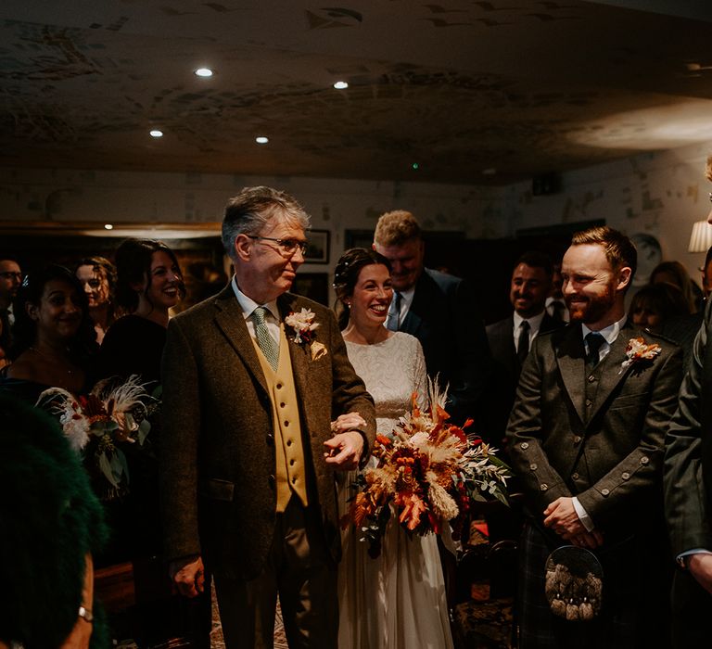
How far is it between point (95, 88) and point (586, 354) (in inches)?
155

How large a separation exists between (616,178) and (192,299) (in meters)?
5.04

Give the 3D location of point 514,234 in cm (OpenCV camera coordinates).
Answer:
(222, -127, 958)

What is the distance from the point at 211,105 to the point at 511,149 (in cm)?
332

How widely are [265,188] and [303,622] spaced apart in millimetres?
1365

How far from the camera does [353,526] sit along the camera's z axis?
2.48 m

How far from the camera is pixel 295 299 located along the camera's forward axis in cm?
227

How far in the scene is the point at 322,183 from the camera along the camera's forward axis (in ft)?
29.2

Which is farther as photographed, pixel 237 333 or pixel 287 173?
pixel 287 173

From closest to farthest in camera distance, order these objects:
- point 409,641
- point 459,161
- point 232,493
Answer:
point 232,493
point 409,641
point 459,161

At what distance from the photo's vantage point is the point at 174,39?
3.78 meters

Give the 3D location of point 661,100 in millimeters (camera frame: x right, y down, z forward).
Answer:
(2319, -1700, 5188)

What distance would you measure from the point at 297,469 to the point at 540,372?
1.02m

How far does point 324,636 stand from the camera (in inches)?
83.6

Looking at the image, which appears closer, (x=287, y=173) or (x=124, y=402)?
(x=124, y=402)

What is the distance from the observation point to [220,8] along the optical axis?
121 inches

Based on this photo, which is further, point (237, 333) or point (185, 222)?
point (185, 222)

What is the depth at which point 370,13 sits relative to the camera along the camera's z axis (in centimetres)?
315

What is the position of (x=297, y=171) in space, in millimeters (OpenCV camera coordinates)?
(-727, -1883, 8438)

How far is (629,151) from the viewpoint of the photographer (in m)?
7.29

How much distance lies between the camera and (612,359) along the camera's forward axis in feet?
7.81

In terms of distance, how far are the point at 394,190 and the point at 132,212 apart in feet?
11.2

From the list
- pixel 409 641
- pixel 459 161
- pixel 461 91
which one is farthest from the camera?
pixel 459 161
